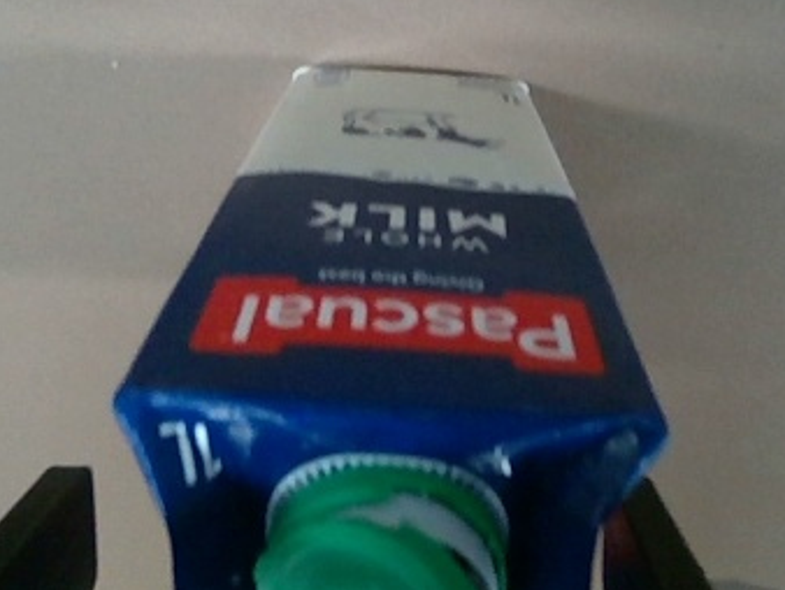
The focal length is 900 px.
The side-to-side move that centers the gripper on the green cap is 0.8 cm right.
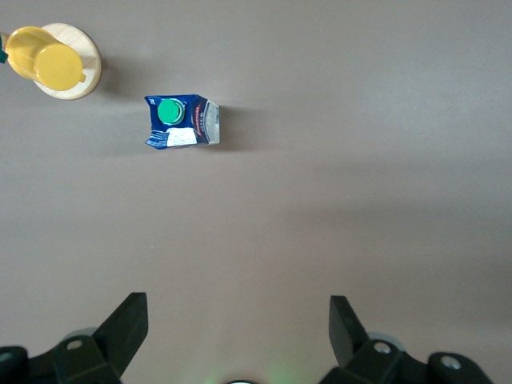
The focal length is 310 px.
The side-to-side move that centers the gripper on the green cap at (x=171, y=108) is 10.1 cm left.
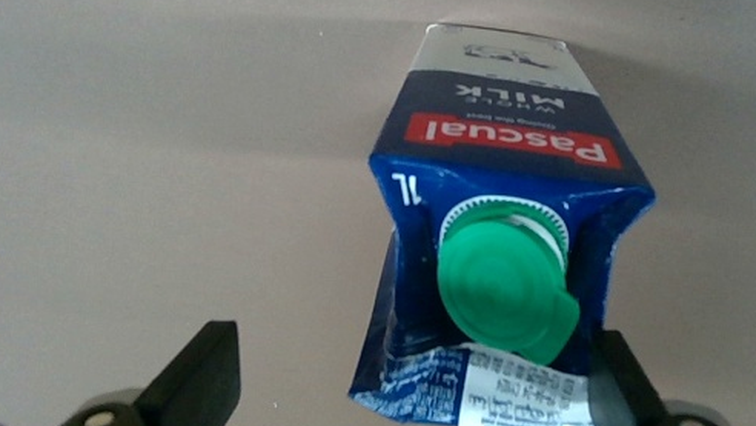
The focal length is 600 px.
The side-to-side move that centers the gripper on the green cap is 2.2 cm right.
